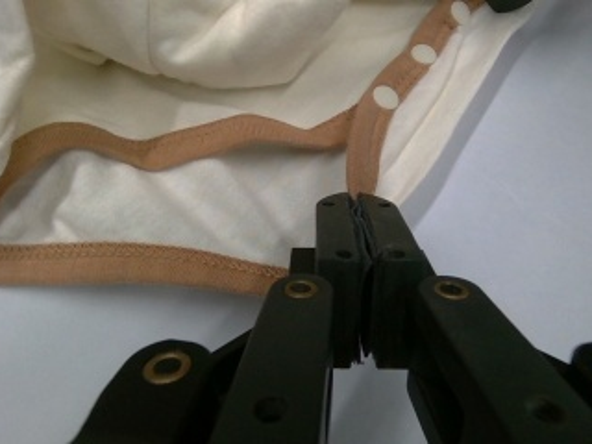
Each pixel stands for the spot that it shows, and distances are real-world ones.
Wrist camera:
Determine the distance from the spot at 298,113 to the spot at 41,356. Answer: 9.6cm.
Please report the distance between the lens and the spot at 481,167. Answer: 13.3cm.
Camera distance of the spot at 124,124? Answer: 12.0cm.
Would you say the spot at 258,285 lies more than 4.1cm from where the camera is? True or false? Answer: True.
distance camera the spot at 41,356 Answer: 10.5cm.
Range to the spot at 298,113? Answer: 12.6cm.
